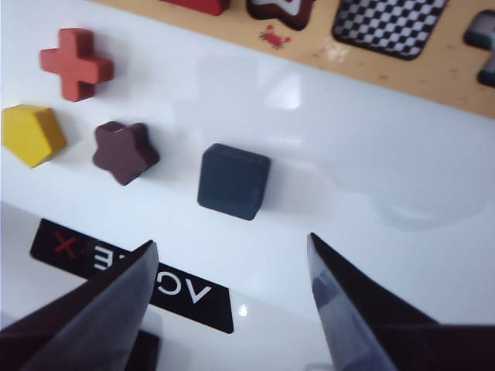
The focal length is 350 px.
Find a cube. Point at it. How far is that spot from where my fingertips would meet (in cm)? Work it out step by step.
Where the fingertips would meet: at (231, 246), depth: about 13.7 cm
Cube: at (232, 181), depth: about 17.3 cm
Ahead = object depth - fingertip depth = 17.3 - 13.7 = 3.6 cm
Right of the fingertips: about -0.2 cm
Down from the fingertips: about -2.6 cm
Total distance = sqrt(ahead^2 + right^2 + down^2) = sqrt(3.6^2 + (-0.2)^2 + (-2.6)^2) = 4.4 cm
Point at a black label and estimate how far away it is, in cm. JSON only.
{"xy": [201, 306], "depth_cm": 29.2}
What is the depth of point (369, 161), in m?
0.162
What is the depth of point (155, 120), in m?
0.185
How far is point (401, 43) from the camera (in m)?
0.132
